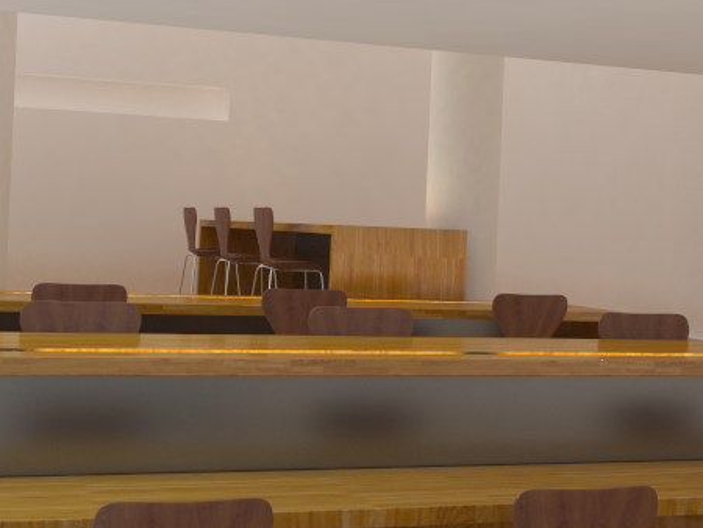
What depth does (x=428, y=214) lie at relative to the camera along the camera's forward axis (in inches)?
318

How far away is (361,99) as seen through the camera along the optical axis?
437 inches

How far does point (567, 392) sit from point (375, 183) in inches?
279

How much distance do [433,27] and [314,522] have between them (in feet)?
6.12

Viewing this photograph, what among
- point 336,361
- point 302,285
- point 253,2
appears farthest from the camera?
point 302,285

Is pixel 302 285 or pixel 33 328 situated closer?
pixel 33 328

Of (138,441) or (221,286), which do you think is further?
(221,286)

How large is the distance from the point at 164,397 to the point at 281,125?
23.8 ft

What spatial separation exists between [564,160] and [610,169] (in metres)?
0.69

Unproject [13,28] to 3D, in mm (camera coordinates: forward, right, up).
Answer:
(8465, -2057, 1433)

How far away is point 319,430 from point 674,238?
534cm

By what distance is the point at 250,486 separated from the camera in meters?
3.63

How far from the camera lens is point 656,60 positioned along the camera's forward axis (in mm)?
1979

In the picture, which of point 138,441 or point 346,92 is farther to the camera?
point 346,92

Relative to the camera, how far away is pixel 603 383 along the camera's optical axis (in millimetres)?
4216

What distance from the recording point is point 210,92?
35.9 feet

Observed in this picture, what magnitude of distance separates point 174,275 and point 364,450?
6865 mm

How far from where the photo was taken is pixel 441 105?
7992mm

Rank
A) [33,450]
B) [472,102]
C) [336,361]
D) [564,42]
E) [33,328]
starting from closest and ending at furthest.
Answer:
[564,42], [33,450], [336,361], [33,328], [472,102]

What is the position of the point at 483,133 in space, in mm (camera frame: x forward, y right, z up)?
(7951, 763, 753)

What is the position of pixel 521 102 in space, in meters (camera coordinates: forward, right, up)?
(10.94, 1.35, 1.29)

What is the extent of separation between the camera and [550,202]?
1041 centimetres

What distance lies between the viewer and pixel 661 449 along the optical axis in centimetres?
429
